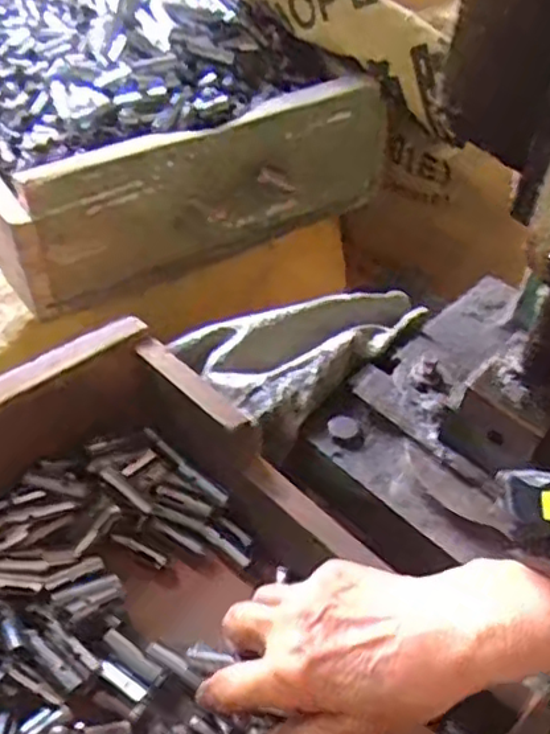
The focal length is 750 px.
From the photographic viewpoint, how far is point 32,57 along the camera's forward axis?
2.427 feet

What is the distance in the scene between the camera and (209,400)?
0.441 metres

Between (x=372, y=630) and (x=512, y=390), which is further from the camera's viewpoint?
(x=512, y=390)

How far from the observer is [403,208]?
2.497 ft

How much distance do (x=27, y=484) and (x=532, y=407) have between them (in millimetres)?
295

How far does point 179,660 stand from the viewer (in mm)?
393

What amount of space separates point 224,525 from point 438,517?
13.3 centimetres

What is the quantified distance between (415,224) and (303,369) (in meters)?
0.329

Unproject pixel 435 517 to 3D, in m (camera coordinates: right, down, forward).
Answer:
(0.099, 0.093, 0.444)

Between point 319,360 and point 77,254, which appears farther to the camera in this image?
point 77,254

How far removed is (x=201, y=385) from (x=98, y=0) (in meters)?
0.497

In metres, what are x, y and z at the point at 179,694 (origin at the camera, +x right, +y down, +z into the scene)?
(-0.052, 0.176, 0.385)

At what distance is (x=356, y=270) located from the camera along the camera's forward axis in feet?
2.922

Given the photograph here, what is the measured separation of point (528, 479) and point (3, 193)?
425 mm

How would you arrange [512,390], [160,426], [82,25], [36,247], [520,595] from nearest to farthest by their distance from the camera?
[520,595], [512,390], [160,426], [36,247], [82,25]

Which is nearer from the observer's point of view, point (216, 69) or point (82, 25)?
point (216, 69)

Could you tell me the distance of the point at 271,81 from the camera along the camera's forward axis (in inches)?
26.53

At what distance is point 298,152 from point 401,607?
1.405ft

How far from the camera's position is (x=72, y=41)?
0.736 m

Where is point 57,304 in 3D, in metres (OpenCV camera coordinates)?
(-0.167, -0.045, 0.603)

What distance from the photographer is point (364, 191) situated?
708mm

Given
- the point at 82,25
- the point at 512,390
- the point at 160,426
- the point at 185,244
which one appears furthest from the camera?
the point at 82,25

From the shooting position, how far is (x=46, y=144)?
62.9 cm
